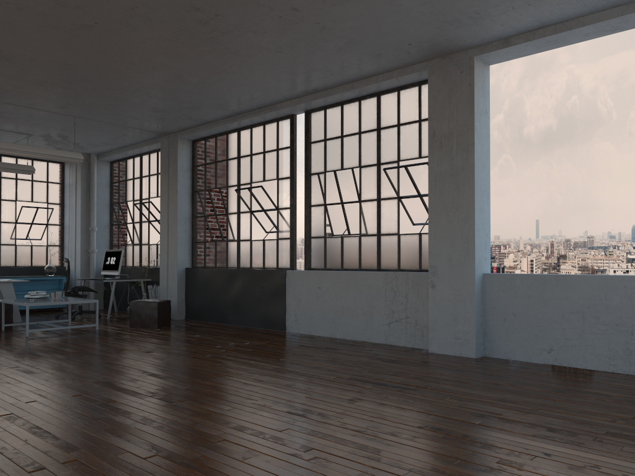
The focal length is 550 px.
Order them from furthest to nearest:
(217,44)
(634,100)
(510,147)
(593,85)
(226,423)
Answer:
(510,147) > (593,85) > (634,100) > (217,44) > (226,423)

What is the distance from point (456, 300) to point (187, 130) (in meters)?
5.71

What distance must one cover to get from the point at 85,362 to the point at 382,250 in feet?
11.9

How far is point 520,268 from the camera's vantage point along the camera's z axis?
3320cm

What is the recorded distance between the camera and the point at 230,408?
12.4ft

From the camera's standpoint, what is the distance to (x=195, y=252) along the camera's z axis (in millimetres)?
9715

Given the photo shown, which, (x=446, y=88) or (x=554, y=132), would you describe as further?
(x=554, y=132)

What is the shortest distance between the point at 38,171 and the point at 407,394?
10.3m

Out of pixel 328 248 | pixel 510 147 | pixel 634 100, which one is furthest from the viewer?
pixel 510 147

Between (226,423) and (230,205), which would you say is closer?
(226,423)

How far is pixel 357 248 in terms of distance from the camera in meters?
7.23

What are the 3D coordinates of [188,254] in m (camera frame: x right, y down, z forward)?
(-2.28, 0.02, 9.70)

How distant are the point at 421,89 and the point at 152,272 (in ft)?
20.5

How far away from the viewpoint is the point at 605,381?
464 centimetres

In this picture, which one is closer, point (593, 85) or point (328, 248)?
point (328, 248)

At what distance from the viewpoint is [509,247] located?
33.7m

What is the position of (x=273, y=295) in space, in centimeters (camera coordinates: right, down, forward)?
(-65, 63, 810)

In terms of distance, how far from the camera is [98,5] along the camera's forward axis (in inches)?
191

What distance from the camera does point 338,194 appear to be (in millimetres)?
7418

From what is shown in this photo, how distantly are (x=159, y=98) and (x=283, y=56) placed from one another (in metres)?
2.37

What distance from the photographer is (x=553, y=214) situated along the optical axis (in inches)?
1228

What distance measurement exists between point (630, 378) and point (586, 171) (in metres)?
27.7

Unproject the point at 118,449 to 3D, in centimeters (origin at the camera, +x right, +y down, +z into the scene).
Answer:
(-107, 105, 295)
